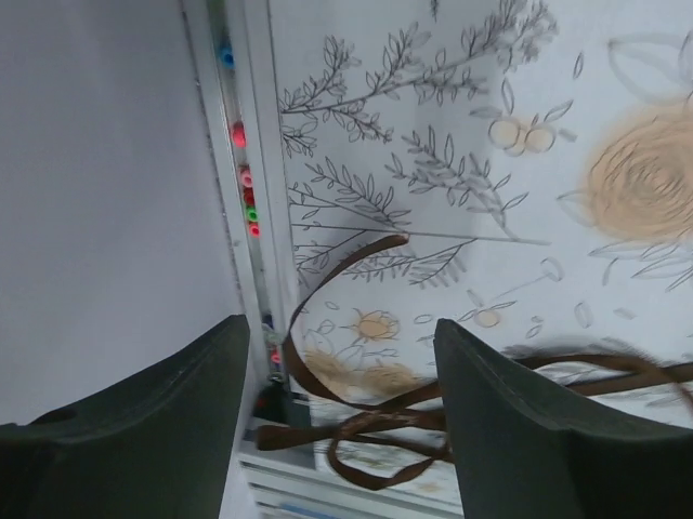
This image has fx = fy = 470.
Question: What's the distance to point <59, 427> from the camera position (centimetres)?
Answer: about 6 cm

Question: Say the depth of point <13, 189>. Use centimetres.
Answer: about 12 cm

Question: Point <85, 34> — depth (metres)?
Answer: about 0.13 m

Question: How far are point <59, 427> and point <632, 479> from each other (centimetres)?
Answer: about 7 cm

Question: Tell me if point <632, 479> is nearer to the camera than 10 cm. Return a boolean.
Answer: true

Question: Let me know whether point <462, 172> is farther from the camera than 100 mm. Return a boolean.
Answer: true

